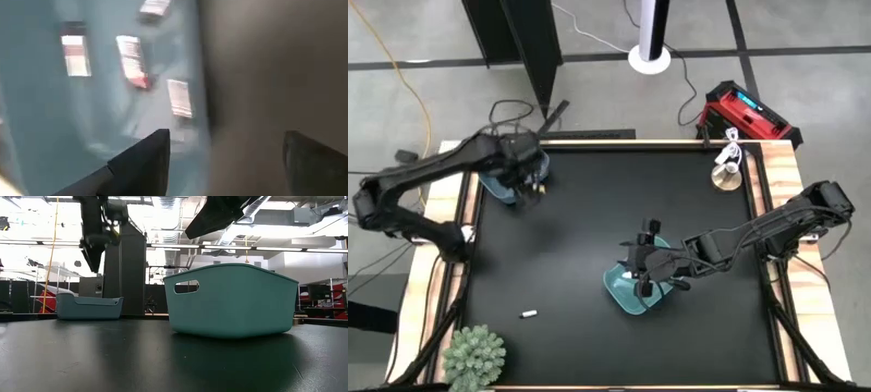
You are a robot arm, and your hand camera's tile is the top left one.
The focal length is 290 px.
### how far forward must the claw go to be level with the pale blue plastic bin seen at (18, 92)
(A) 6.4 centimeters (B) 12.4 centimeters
(B) 12.4 centimeters

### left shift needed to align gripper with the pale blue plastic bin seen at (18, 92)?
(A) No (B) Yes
(B) Yes

